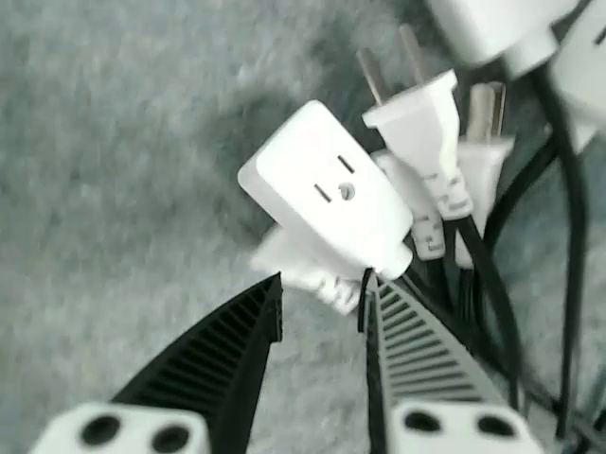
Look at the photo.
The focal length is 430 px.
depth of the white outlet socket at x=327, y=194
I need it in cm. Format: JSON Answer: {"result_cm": 12.3}
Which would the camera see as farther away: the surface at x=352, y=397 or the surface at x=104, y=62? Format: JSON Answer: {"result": "surface at x=352, y=397"}
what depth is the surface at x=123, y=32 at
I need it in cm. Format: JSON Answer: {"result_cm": 13.0}
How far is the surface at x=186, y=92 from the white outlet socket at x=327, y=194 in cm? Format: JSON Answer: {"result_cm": 5.6}
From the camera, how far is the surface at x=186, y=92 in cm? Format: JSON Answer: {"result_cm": 13.5}
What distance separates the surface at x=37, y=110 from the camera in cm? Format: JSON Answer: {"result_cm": 13.7}
